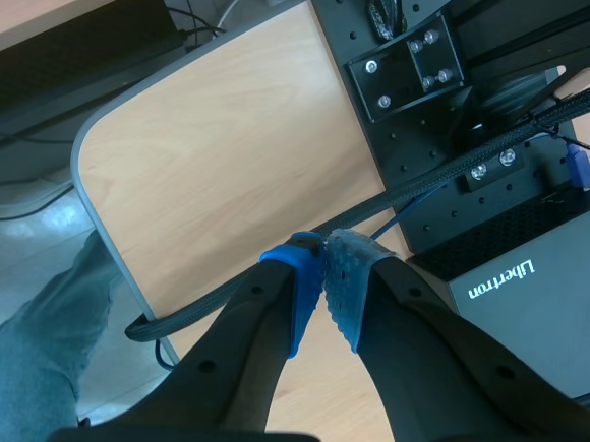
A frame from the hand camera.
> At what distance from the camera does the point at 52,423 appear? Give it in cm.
Close to 52.8 cm.
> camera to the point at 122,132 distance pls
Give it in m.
Roughly 0.323 m.
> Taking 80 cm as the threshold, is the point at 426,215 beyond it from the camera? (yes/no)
No.
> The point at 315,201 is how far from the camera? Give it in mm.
359 mm, roughly.
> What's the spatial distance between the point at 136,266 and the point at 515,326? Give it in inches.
I get 12.6 in.
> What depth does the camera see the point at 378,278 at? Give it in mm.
The point at 378,278 sits about 98 mm away.
